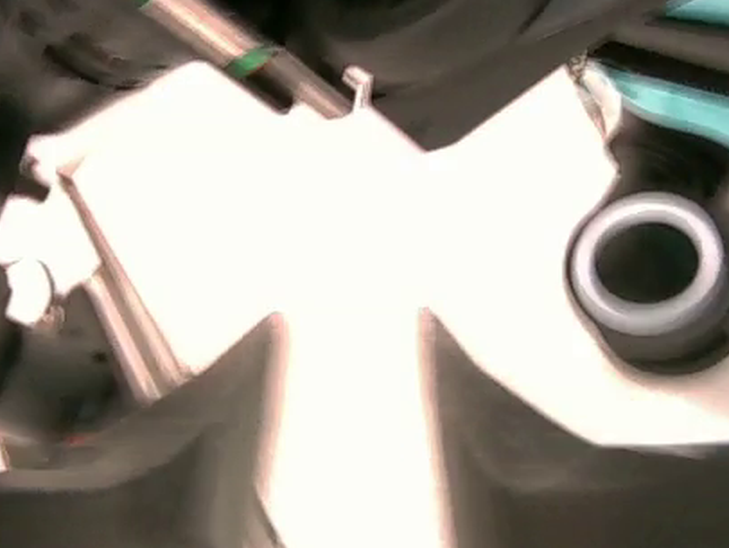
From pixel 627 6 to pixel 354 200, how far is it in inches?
10.96

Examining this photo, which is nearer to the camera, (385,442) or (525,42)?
(525,42)

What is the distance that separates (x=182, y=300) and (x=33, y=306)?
0.13 metres

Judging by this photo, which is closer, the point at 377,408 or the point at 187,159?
the point at 377,408

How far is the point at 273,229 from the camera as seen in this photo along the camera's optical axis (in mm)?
418

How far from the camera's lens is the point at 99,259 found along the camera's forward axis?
1.670 feet

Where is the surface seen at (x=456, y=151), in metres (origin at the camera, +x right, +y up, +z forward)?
(0.048, 0.063, 0.364)

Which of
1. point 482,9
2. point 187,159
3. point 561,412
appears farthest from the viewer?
point 187,159

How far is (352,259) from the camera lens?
37.0 centimetres

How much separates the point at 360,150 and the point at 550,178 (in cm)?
12.4

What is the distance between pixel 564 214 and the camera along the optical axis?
1.019 ft

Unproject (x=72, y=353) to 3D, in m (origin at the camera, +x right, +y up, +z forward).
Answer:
(-0.172, -0.046, 0.423)

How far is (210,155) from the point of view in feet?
1.62

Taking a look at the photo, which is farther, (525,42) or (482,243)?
(482,243)

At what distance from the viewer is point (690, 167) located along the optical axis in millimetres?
270

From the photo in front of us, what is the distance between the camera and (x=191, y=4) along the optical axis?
130 millimetres

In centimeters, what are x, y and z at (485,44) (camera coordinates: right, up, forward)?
(2.2, 4.1, 12.4)

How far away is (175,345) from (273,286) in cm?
7.3

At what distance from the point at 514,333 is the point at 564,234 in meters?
0.05

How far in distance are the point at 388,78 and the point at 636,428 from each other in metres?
0.18

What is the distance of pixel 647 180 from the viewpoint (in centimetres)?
27.3

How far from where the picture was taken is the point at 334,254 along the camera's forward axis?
0.38 metres

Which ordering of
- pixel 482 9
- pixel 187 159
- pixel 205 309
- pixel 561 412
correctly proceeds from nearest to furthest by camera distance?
1. pixel 482 9
2. pixel 561 412
3. pixel 205 309
4. pixel 187 159
